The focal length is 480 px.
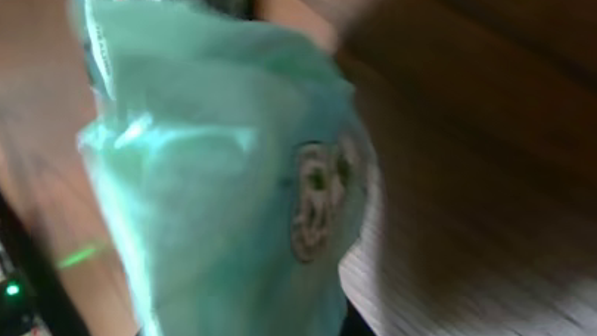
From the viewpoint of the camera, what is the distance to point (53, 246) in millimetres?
425

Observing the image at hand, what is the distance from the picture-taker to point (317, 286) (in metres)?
0.079

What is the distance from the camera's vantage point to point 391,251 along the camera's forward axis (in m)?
0.125

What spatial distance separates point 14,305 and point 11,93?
24.4 cm

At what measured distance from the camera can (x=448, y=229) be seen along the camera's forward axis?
11.0 cm

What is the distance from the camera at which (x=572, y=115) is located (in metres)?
0.084

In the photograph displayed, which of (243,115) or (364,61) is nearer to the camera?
(243,115)

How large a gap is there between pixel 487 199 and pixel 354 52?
42 mm

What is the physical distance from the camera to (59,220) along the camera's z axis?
372mm

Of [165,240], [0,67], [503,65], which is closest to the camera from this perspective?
[165,240]

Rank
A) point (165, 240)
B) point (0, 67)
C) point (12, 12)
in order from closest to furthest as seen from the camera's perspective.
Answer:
point (165, 240)
point (12, 12)
point (0, 67)

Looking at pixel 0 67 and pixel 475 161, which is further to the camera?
pixel 0 67

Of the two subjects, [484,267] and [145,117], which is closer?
[145,117]

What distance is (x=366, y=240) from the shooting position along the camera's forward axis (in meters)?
0.130

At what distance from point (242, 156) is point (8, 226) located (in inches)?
22.03

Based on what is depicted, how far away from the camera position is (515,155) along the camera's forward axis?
93mm

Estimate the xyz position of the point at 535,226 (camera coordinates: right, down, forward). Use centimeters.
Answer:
(4.4, 1.1, 9.6)

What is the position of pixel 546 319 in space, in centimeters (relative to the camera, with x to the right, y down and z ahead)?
(4.8, 2.9, 10.2)

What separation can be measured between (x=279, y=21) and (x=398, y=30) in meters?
0.035

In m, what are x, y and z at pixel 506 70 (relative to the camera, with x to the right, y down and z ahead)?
(0.036, -0.017, 0.088)

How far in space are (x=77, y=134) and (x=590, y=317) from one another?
0.256 meters

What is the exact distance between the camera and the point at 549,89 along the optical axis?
85 millimetres
